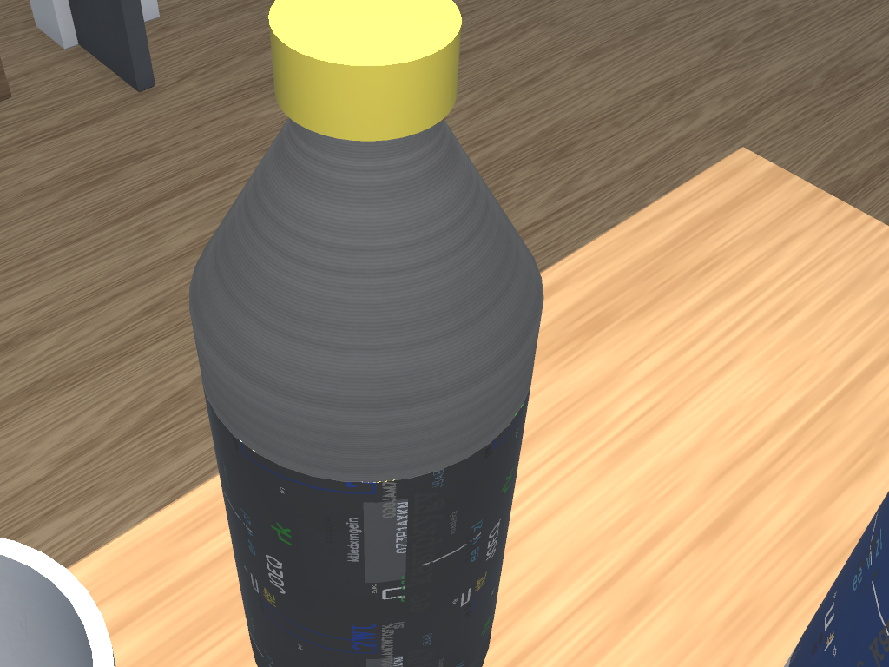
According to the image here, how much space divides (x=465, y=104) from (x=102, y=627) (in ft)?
5.66

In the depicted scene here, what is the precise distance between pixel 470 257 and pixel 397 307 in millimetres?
16

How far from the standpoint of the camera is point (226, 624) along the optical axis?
11.20 inches

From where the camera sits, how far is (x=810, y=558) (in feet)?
1.01

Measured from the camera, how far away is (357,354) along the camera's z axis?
0.17 m

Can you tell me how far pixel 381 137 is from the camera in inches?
6.14

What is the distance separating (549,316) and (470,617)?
0.16 m

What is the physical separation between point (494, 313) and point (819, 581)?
0.18m

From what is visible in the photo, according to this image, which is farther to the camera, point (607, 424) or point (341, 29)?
point (607, 424)

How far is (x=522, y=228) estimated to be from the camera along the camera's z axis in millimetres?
1574

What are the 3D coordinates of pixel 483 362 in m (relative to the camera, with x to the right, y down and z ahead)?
(0.007, 0.005, 0.178)

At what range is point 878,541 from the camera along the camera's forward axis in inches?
7.50

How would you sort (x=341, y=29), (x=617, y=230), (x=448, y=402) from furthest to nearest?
(x=617, y=230), (x=448, y=402), (x=341, y=29)

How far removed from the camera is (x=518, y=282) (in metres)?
0.19

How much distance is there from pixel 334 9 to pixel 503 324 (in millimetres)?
61

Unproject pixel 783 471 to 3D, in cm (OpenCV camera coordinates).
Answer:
(11.2, 4.5, 33.2)

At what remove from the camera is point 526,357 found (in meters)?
0.19

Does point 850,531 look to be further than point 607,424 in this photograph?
No

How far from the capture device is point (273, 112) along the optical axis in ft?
5.81

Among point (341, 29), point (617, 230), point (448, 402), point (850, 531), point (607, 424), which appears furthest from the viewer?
point (617, 230)

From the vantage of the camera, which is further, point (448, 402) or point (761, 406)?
point (761, 406)

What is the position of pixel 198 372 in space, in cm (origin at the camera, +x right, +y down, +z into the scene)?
(-32.5, 5.1, 133.1)

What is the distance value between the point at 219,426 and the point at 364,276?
5.2cm
